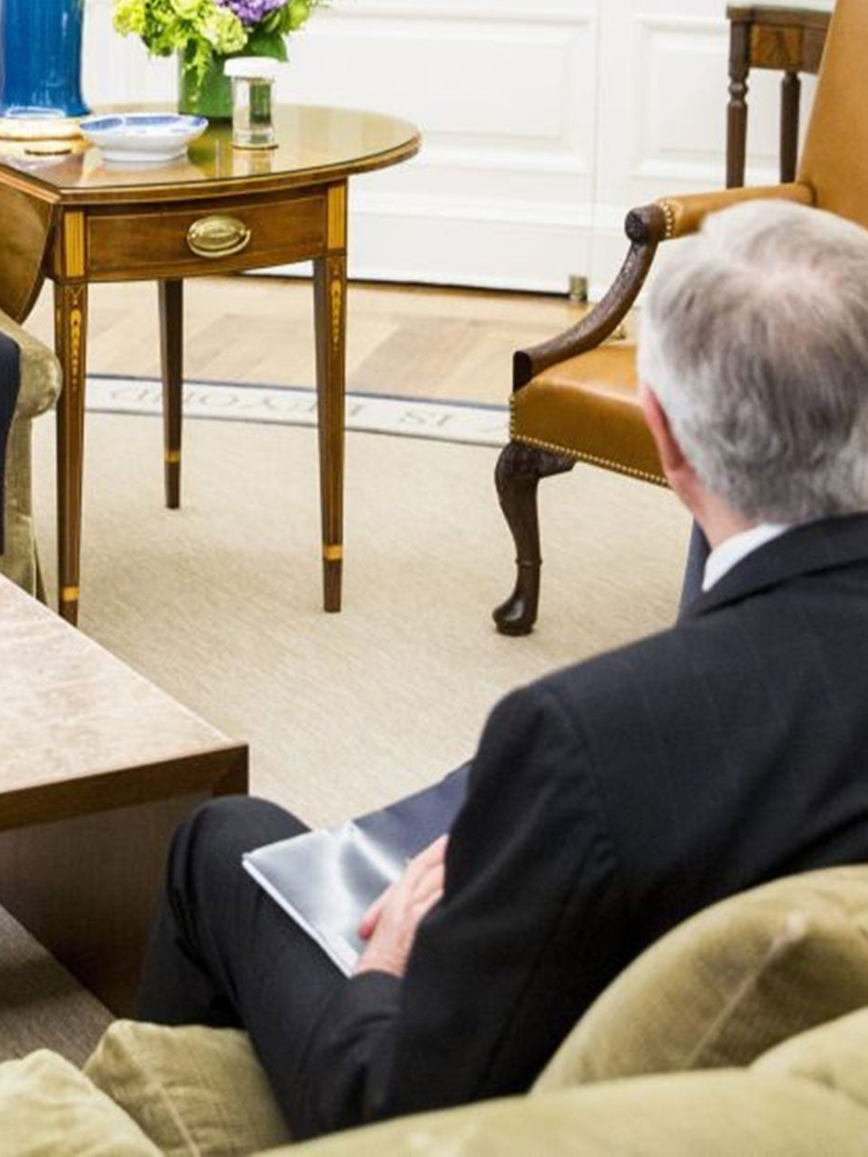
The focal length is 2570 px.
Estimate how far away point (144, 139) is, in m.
3.998
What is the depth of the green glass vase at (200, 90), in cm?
439.8
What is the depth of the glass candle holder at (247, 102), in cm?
416.0
